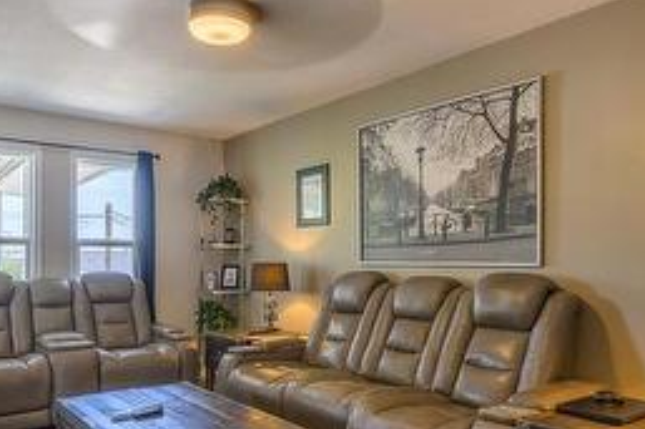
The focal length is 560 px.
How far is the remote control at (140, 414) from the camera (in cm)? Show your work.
Edge pixels: (110, 419), (164, 409)
Actual span across the line of sight: about 25.8 cm
Apparent span = sqrt((164 - 110)^2 + (419 - 409)^2) = 55 px
Depth = focal length * actual span / apparent span = 560 * 25.8 / 55 = 262.7 cm
